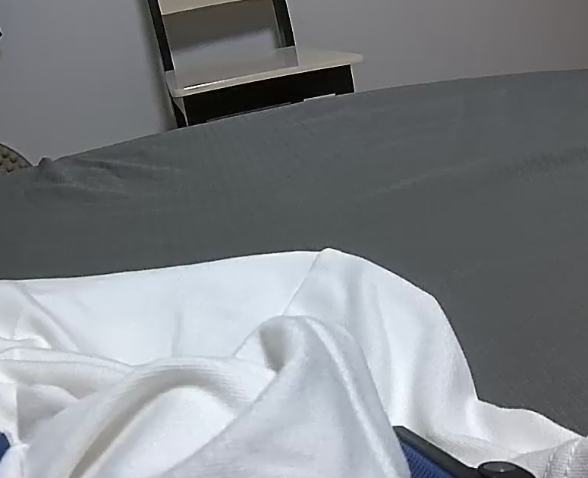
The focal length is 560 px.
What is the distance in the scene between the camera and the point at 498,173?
343 millimetres

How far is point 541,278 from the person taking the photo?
0.795 feet

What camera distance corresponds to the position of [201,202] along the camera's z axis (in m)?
0.339

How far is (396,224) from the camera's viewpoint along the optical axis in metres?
0.292

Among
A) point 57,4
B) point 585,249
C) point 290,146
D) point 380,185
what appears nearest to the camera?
point 585,249

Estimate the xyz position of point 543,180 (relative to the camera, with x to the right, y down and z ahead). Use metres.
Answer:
(0.160, -0.040, 0.333)

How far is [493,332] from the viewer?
21.1cm

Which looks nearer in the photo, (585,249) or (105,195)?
(585,249)

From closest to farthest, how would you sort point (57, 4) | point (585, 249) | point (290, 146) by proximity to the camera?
point (585, 249) → point (290, 146) → point (57, 4)

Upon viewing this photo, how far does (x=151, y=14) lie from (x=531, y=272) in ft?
4.510

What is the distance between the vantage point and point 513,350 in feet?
0.660

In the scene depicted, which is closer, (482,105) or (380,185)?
(380,185)

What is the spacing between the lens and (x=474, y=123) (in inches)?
16.89

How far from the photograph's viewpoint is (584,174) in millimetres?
342

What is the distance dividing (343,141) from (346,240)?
0.148 metres

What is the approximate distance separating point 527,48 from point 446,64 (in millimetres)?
329

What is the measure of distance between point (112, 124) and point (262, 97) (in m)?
0.571

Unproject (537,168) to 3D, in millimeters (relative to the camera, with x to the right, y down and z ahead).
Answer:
(164, -50, 351)

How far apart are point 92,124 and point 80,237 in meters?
1.318

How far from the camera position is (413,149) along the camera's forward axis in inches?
15.11

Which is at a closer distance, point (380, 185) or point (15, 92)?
point (380, 185)

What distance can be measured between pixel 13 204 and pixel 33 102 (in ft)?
4.054

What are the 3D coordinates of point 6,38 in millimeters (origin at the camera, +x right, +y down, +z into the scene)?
(-776, -590, 1366)
